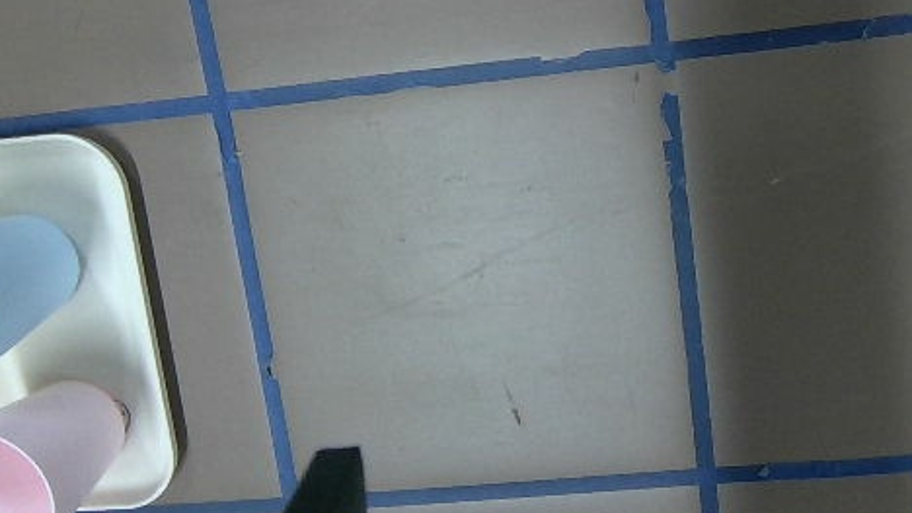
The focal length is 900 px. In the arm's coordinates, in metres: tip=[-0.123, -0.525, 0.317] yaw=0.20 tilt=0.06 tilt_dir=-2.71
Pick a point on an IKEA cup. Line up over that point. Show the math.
IKEA cup: pixel (22, 467)
Spot straight below the gripper: (628, 169)
Gap right in the picture ≈ -0.318 m
Gap up in the picture ≈ -0.145 m
Picture right, in the arm's axes = (cos(yaw), sin(yaw)) = (cos(0.20), sin(0.20)) = (0.980, 0.199)
Picture up, in the arm's axes = (-sin(yaw), cos(yaw)) = (-0.199, 0.980)
Move = gap right · picture right + gap up · picture up = -0.318 · (0.980, 0.199) + (-0.145) · (-0.199, 0.980) = (-0.283, -0.205) m
New position = tip + move = (-0.123, -0.525) + (-0.283, -0.205) = (-0.406, -0.730) m
Distance to move = √((-0.283)² + (-0.205)²) = 0.349 m
Lined up before moving (within 0.02 m)? 0.349 ≥ 0.02, so no
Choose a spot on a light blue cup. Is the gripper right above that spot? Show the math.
Light blue cup: pixel (8, 270)
Spot straight below the gripper: (628, 169)
Gap right in the picture ≈ -0.307 m
Gap up in the picture ≈ -0.036 m
Picture right, in the arm's axes = (cos(yaw), sin(yaw)) = (cos(0.20), sin(0.20)) = (0.980, 0.199)
Picture up, in the arm's axes = (-sin(yaw), cos(yaw)) = (-0.199, 0.980)
Move = gap right · picture right + gap up · picture up = -0.307 · (0.980, 0.199) + (-0.036) · (-0.199, 0.980) = (-0.294, -0.096) m
New position = tip + move = (-0.123, -0.525) + (-0.294, -0.096) = (-0.417, -0.621) m
Distance to move = √((-0.294)² + (-0.096)²) = 0.309 m
Lined up (within 0.02 m)? 0.309 ≥ 0.02, so no
